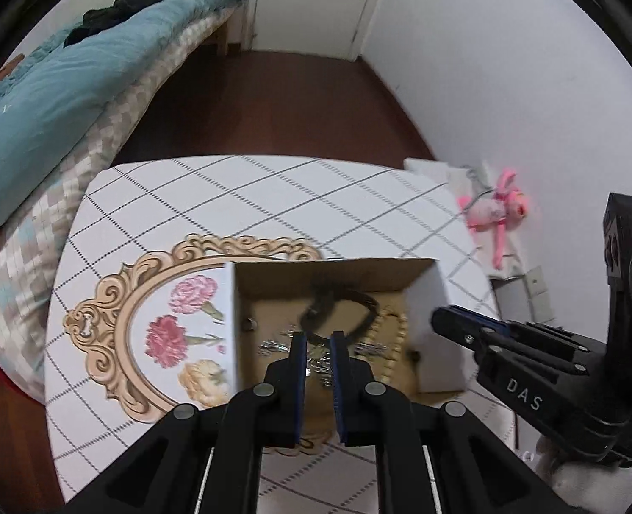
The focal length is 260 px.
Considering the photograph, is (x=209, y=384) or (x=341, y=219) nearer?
(x=209, y=384)

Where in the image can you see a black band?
[339, 314]

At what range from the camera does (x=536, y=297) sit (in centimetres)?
58.2

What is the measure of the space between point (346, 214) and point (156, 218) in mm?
219

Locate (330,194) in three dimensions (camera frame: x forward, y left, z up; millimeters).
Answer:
(312, -18, 76)

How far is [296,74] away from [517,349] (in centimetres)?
175.9

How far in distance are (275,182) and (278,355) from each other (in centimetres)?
19.8

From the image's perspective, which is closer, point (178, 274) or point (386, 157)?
point (178, 274)

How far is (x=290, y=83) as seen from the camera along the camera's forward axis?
1.278 meters

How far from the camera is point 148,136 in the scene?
0.886 metres

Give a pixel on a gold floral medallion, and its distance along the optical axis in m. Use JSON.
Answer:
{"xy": [165, 331], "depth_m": 0.201}

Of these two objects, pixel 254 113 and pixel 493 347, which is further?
pixel 254 113

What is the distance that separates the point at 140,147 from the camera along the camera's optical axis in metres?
0.850

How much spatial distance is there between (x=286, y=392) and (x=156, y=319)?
19.1 centimetres

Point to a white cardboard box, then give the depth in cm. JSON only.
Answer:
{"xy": [428, 297], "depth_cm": 22.4}

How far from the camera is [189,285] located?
0.741 feet

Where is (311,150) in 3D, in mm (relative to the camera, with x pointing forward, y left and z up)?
(1015, 20, 441)

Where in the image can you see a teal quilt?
(59, 89)

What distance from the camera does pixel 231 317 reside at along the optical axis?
15.4 centimetres

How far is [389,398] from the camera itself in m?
0.066

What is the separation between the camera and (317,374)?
0.693 ft
